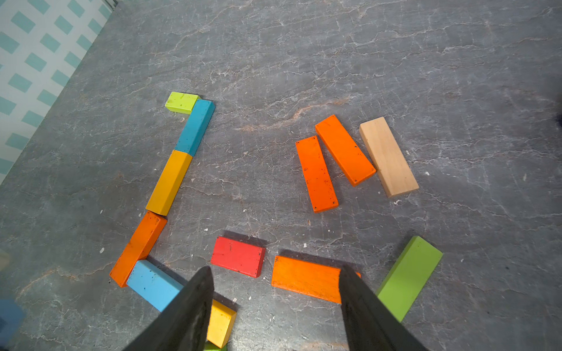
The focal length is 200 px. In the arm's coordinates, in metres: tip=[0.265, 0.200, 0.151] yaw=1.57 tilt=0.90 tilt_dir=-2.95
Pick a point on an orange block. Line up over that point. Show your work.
Orange block: at (306, 280)
Where the gripper would land: (306, 272)
Offset right in the image ≈ 0.000 m
Offset up in the image ≈ -0.007 m
Image right, in the arm's axes = (cos(yaw), sin(yaw)) = (cos(1.57), sin(1.57)) = (0.001, 1.000)
Image up, in the arm's axes = (-sin(yaw), cos(yaw)) = (-1.000, 0.001)
Move = offset right × image right + offset up × image up = 0.000 × (0.001, 1.000) + (-0.007) × (-1.000, 0.001) = (0.007, 0.000) m
Target = tip + move = (0.265, 0.200) + (0.007, 0.000) = (0.272, 0.200) m
Distance to move = √(0.007² + 0.000²) = 0.007 m
Lined up before moving (within 0.02 m)? 0.007 < 0.02, so yes
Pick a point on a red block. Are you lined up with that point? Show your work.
Red block: at (237, 256)
Where the gripper would land: (306, 272)
Offset right in the image ≈ -0.079 m
Offset up in the image ≈ 0.014 m
Image right, in the arm's axes = (cos(yaw), sin(yaw)) = (cos(1.57), sin(1.57)) = (0.001, 1.000)
Image up, in the arm's axes = (-sin(yaw), cos(yaw)) = (-1.000, 0.001)
Move = offset right × image right + offset up × image up = -0.079 × (0.001, 1.000) + 0.014 × (-1.000, 0.001) = (-0.014, -0.079) m
Target = tip + move = (0.265, 0.200) + (-0.014, -0.079) = (0.251, 0.121) m
Distance to move = √((-0.014)² + (-0.079)²) = 0.080 m
Lined up (within 0.02 m)? 0.080 ≥ 0.02, so no
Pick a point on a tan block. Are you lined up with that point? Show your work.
Tan block: at (387, 156)
Where the gripper would land: (306, 272)
Offset right in the image ≈ 0.101 m
Offset up in the image ≈ 0.115 m
Image right, in the arm's axes = (cos(yaw), sin(yaw)) = (cos(1.57), sin(1.57)) = (0.001, 1.000)
Image up, in the arm's axes = (-sin(yaw), cos(yaw)) = (-1.000, 0.001)
Move = offset right × image right + offset up × image up = 0.101 × (0.001, 1.000) + 0.115 × (-1.000, 0.001) = (-0.115, 0.101) m
Target = tip + move = (0.265, 0.200) + (-0.115, 0.101) = (0.150, 0.301) m
Distance to move = √((-0.115)² + 0.101²) = 0.153 m
Lined up (within 0.02 m)? 0.153 ≥ 0.02, so no
